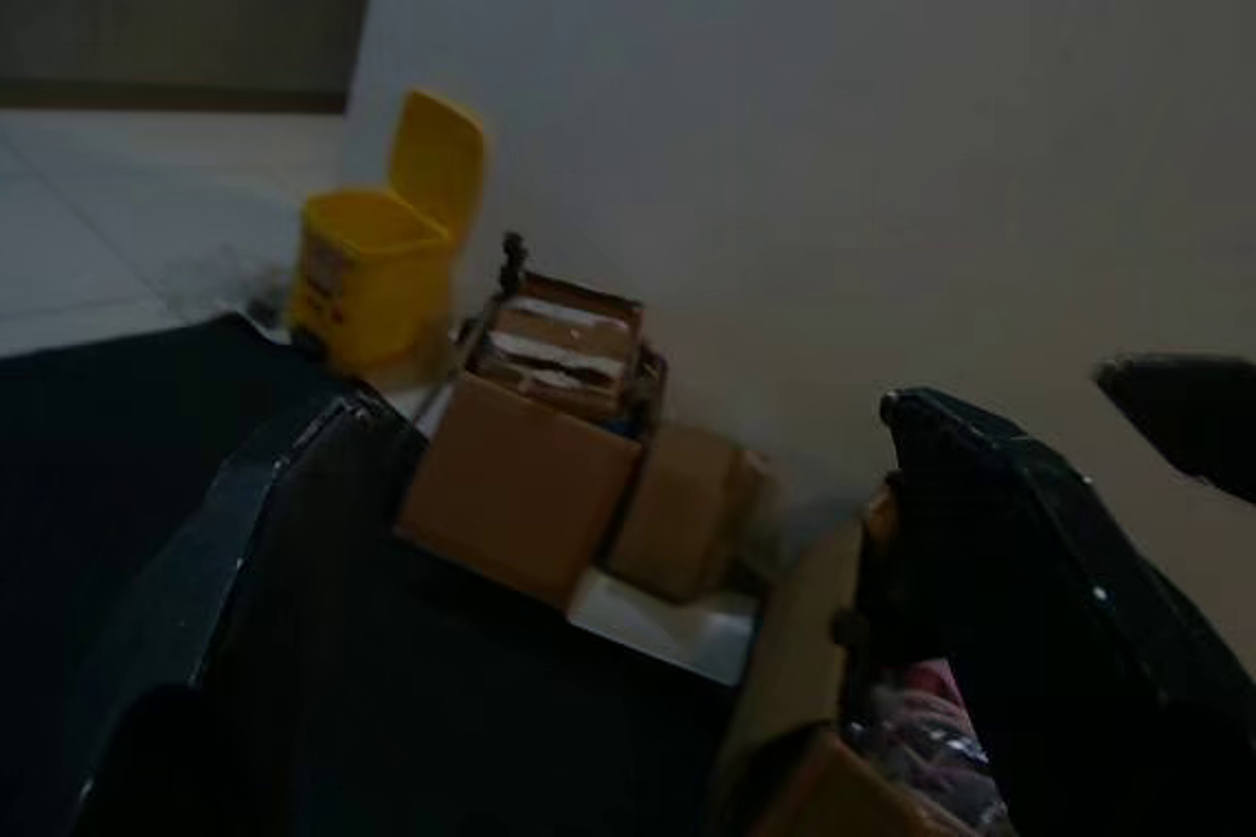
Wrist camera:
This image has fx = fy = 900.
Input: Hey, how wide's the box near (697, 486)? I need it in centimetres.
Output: My estimate is 14.5 cm.
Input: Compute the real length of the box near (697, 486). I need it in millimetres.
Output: 209 mm.
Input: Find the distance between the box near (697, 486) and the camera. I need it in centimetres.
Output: It's roughly 109.2 cm from the lens.
